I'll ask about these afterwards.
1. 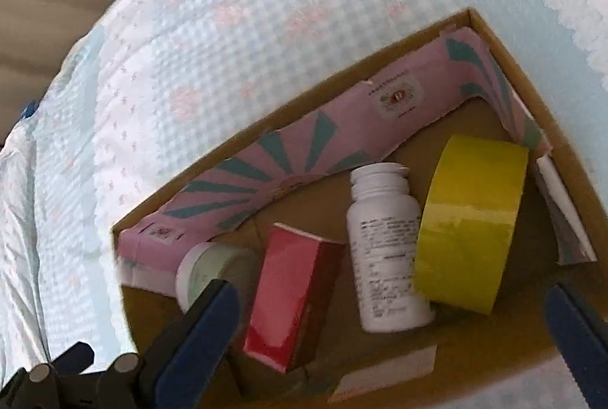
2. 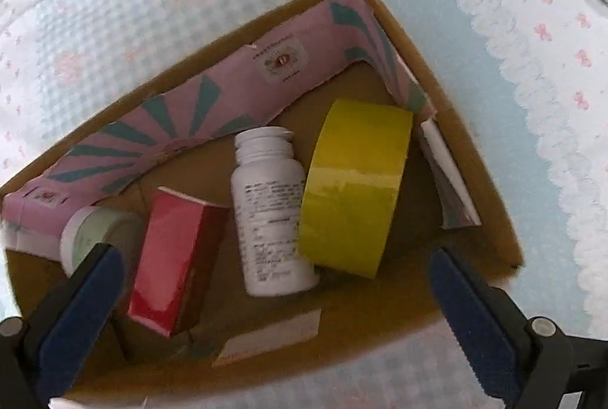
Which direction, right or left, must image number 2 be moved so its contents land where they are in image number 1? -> right
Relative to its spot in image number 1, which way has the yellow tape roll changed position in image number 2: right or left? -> left
